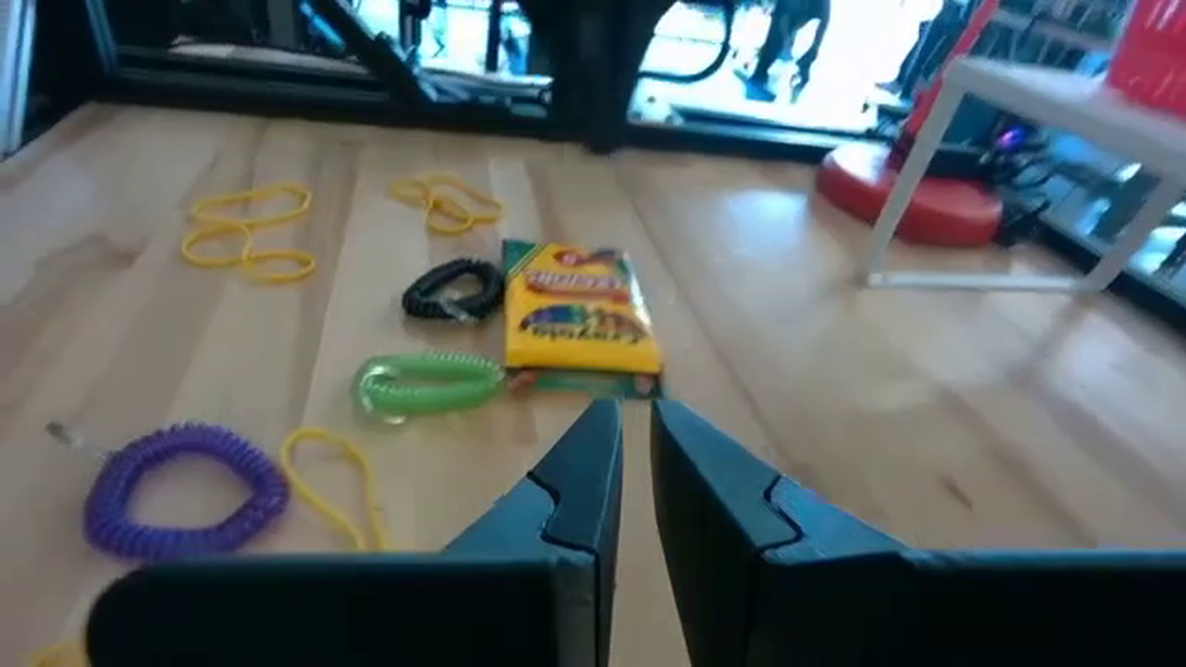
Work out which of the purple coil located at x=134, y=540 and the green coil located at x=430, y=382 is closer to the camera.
the purple coil
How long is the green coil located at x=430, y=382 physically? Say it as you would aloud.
six centimetres
